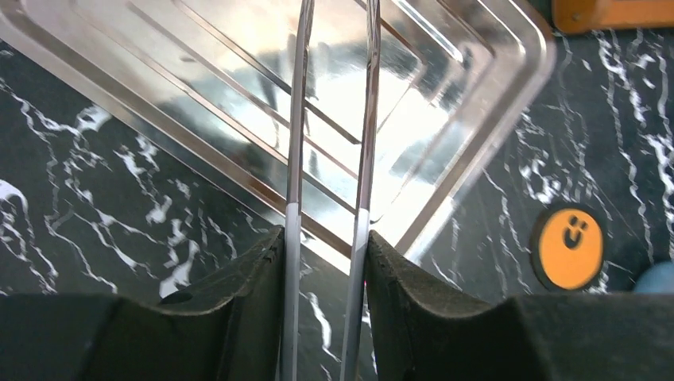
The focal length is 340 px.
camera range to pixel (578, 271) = 31.7 cm
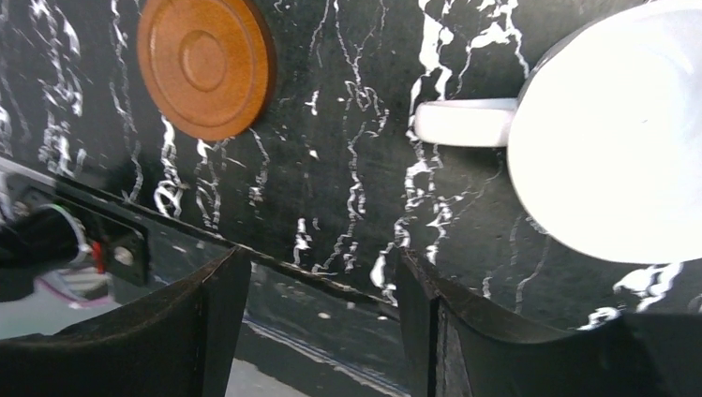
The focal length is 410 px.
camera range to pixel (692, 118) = 14.7 cm
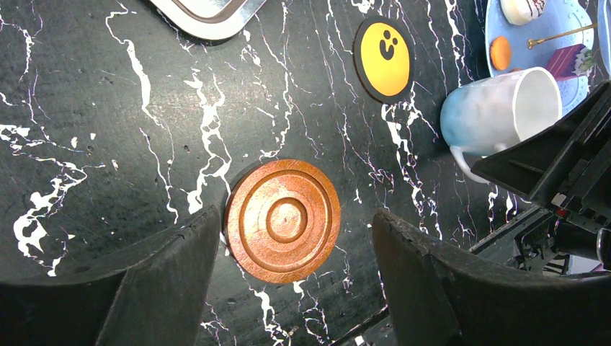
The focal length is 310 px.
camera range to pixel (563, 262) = 51.7 cm
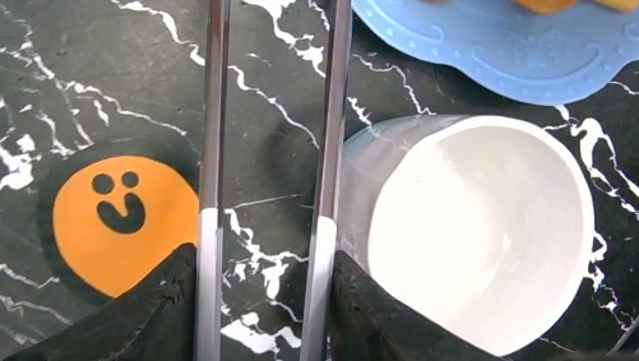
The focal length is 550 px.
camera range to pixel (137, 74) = 24.4 cm
